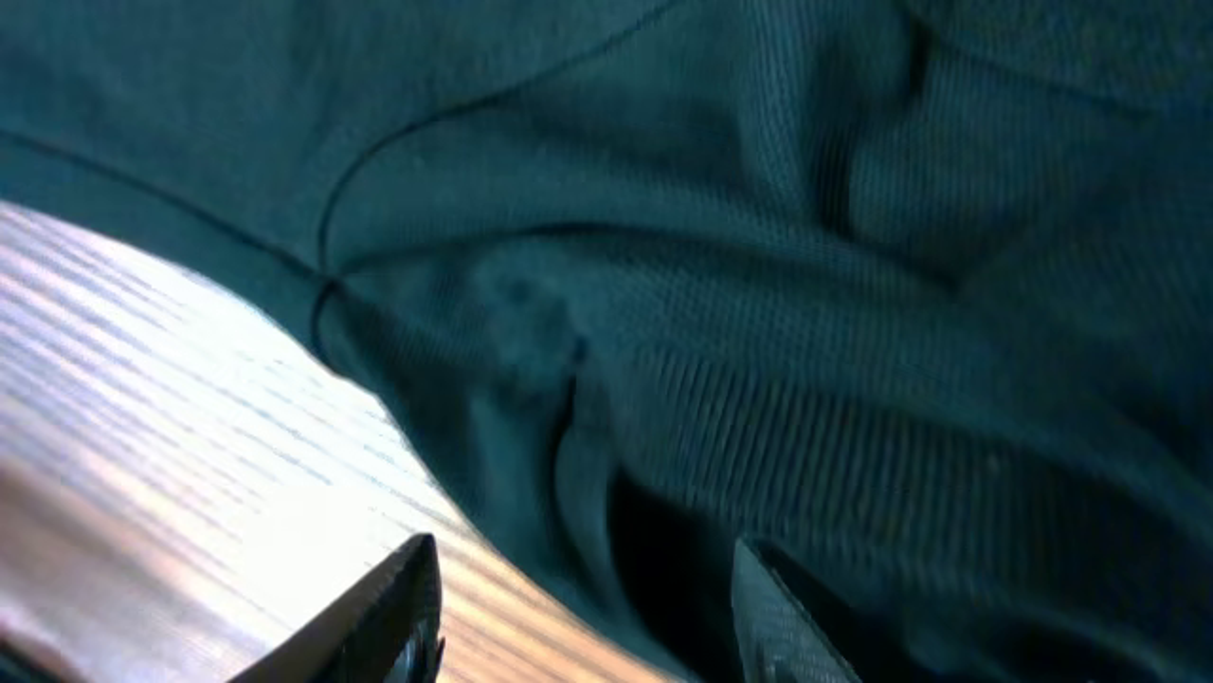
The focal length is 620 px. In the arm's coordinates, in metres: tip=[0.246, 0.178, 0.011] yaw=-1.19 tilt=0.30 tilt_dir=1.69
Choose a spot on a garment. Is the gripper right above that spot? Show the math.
Garment: at (743, 264)
Spot straight below the gripper: (623, 512)
Offset right in the picture ≈ 0.017 m
Offset up in the picture ≈ 0.044 m
Picture right, in the arm's axes = (cos(yaw), sin(yaw)) = (cos(-1.19), sin(-1.19)) = (0.372, -0.928)
Picture up, in the arm's axes = (-sin(yaw), cos(yaw)) = (0.928, 0.372)
Move = offset right × picture right + offset up × picture up = 0.017 × (0.372, -0.928) + 0.044 × (0.928, 0.372) = (0.047, 0.001) m
Goal = tip + move = (0.246, 0.178) + (0.047, 0.001) = (0.293, 0.179) m
Length of the move = √(0.047² + 0.001²) = 0.047 m
Lined up (within 0.02 m)? 0.047 ≥ 0.02, so no
